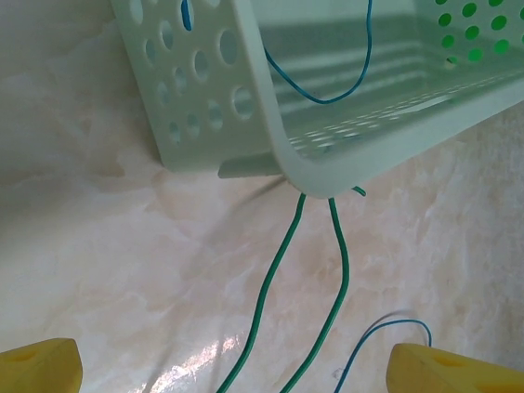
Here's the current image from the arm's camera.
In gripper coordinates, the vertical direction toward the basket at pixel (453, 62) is up.
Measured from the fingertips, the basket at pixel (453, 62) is 0.28 metres away.
